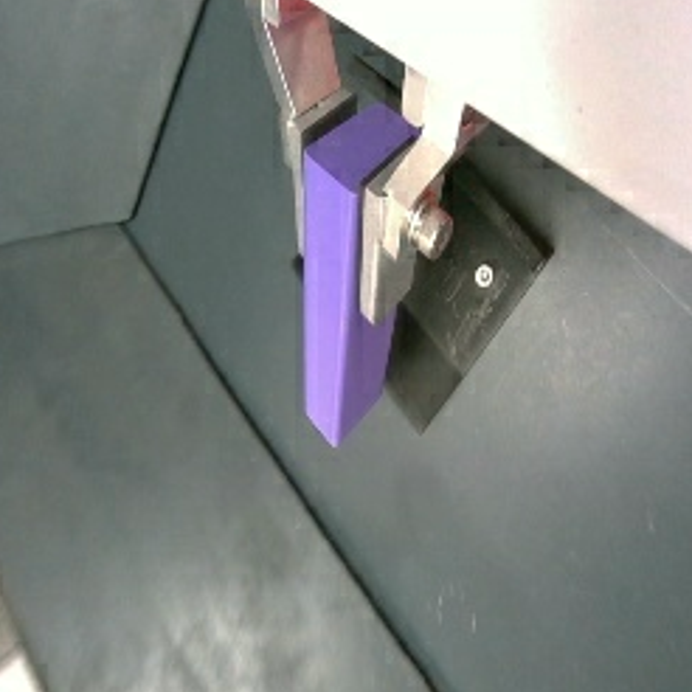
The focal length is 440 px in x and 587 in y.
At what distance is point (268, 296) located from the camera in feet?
1.155

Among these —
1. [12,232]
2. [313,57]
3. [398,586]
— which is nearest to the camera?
[313,57]

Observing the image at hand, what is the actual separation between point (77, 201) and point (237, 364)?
188 millimetres

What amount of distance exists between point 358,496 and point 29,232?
354 millimetres

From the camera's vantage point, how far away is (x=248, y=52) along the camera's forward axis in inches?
12.94

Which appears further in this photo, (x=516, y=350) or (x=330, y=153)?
(x=516, y=350)

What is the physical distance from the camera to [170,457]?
0.356m

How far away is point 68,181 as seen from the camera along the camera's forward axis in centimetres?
38.1

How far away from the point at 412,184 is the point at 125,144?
35.0 centimetres

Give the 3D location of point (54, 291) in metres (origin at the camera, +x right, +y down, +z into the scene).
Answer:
(-0.266, -0.038, 0.390)

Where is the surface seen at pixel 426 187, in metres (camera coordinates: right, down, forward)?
(0.020, -0.030, 0.110)

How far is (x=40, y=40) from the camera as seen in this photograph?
0.330 m

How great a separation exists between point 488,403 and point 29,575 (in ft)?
1.148

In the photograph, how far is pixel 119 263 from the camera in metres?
0.402

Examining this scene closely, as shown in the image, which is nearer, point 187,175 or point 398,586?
point 398,586

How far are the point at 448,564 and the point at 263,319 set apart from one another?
19.8cm

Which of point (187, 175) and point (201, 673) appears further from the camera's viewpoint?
point (187, 175)

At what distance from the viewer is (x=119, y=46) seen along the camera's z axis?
0.338 m

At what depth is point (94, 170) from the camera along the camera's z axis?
1.244 ft

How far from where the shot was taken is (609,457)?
0.840ft

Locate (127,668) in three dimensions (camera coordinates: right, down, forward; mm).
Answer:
(-158, 176, 310)

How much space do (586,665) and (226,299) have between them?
1.066ft

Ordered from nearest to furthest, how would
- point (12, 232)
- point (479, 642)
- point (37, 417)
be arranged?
point (479, 642), point (37, 417), point (12, 232)
